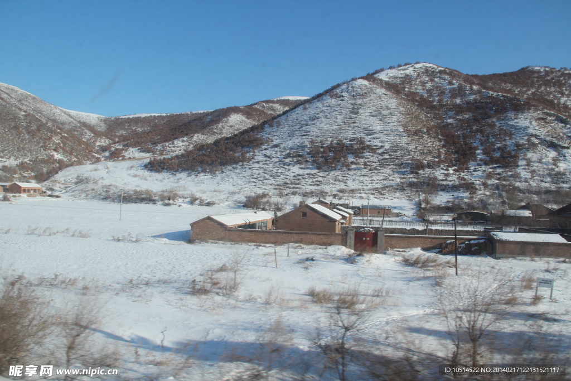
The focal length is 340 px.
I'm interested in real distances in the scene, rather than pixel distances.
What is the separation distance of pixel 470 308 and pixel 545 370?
1.50 m

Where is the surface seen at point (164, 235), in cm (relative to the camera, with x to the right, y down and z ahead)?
(-967, 362, 2744)

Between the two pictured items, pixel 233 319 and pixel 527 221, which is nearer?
pixel 233 319

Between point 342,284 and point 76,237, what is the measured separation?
1988cm

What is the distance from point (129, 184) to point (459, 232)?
2230 inches

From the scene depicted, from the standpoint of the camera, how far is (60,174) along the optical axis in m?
71.3

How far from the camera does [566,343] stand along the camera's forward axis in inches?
288

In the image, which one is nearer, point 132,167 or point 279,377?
point 279,377

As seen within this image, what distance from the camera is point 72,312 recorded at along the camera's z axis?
8250 millimetres

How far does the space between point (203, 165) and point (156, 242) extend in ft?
172

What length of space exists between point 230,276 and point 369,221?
27.9 meters

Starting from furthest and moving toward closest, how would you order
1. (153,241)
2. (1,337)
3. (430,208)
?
(430,208) → (153,241) → (1,337)

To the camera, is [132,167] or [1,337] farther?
[132,167]

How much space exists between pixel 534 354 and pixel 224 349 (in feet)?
19.2

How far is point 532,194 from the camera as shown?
5153cm

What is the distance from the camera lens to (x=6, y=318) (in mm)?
5938

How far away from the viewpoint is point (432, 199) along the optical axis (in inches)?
1999

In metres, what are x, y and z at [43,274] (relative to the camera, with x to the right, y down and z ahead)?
(-9.52, 3.30, 13.49)

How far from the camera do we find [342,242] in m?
24.2

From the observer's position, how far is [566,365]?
230 inches

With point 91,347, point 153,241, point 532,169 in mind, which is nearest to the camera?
point 91,347

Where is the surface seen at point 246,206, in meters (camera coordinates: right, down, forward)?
(-5.62, 2.34, 49.62)

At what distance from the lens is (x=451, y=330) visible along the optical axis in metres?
8.11
